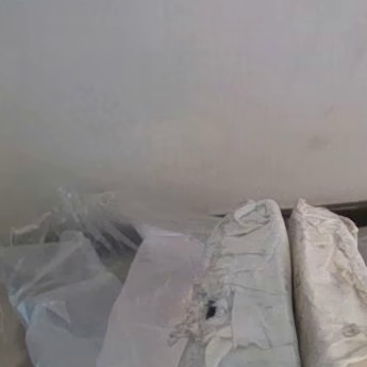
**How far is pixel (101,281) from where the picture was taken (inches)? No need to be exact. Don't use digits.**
twenty-three inches

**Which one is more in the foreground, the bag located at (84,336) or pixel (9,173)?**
the bag located at (84,336)

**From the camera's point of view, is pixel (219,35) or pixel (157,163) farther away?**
pixel (157,163)

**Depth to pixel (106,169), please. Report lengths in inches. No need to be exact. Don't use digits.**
twenty-seven inches

